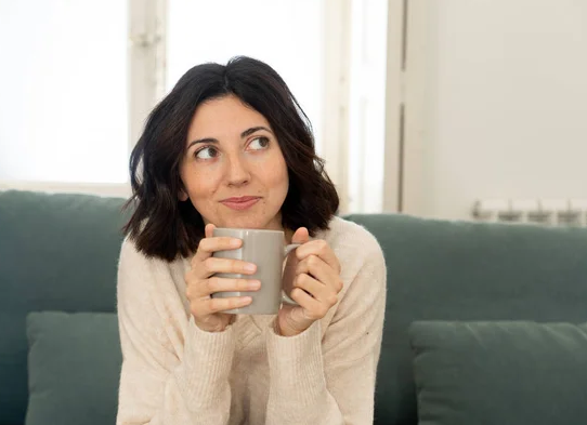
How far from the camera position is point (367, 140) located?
247 centimetres

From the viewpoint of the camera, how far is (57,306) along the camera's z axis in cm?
162

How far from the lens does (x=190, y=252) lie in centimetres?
118

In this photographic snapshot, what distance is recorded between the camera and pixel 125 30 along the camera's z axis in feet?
8.15

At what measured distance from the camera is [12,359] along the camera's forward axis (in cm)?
159

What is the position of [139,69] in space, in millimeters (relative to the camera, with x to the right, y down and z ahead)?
(-505, -468, 2392)

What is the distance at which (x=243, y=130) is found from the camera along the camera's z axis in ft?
3.35

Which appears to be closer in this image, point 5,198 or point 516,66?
point 5,198

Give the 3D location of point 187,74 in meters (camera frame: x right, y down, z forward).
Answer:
(-0.16, -0.20, 1.08)

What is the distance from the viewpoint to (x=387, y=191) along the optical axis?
234cm

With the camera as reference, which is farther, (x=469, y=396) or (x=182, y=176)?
(x=469, y=396)

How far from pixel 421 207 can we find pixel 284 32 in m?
0.75

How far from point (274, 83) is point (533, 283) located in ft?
2.83

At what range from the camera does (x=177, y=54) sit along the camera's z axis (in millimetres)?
2417

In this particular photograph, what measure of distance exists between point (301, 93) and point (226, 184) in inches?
60.5

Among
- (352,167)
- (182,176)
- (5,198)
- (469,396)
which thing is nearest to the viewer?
(182,176)

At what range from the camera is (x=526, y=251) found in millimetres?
1648

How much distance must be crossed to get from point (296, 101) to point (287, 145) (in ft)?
0.28

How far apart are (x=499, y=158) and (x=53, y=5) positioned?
1584mm

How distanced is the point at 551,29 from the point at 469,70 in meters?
0.32

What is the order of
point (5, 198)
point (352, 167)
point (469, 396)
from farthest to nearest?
point (352, 167) → point (5, 198) → point (469, 396)

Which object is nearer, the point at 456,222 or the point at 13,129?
the point at 456,222

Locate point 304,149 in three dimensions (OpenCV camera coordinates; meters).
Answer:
(0.02, -0.09, 1.09)
